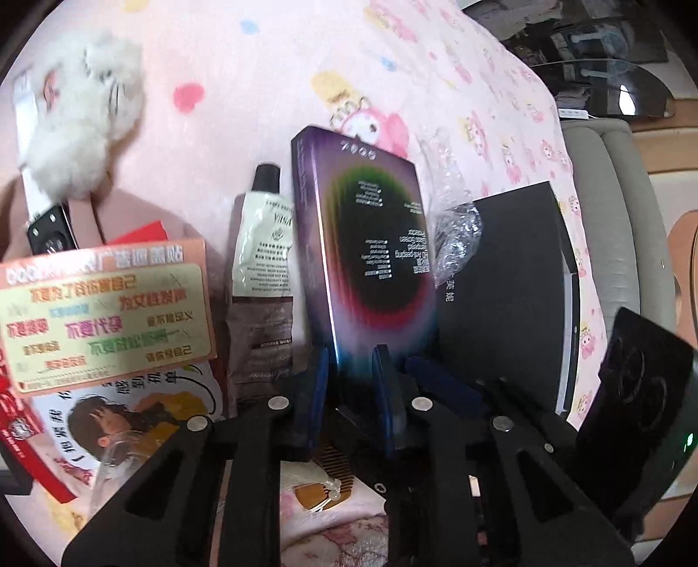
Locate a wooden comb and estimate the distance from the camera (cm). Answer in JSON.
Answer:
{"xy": [327, 484], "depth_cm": 13.3}

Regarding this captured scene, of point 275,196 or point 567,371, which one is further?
point 567,371

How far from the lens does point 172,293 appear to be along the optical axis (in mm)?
94

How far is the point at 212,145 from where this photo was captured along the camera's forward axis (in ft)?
0.353

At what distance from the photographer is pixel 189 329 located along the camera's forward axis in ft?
0.327

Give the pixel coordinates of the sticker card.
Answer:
[104,314]

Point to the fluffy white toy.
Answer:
(83,127)

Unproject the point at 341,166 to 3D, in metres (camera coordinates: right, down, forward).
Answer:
(-0.003, -0.066, 0.139)

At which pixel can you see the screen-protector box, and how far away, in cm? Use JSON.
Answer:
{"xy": [371, 253], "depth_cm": 14.8}

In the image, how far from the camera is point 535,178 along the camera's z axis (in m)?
0.499

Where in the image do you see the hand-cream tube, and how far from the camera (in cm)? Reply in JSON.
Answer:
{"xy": [261, 279], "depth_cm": 12.0}

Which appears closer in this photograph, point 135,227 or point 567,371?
point 135,227

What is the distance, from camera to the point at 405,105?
20.4 cm

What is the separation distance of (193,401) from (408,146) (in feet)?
0.770

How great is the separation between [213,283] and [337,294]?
0.196ft

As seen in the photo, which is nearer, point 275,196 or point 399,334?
point 275,196

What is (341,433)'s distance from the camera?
0.106 metres

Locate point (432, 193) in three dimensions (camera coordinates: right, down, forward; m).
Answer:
(0.075, -0.081, 0.219)

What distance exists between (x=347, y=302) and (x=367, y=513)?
175mm

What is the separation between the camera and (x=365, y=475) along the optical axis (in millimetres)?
90

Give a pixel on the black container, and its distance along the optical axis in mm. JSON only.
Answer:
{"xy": [506, 297], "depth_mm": 179}

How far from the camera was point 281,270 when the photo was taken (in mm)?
127

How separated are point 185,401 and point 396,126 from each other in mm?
239
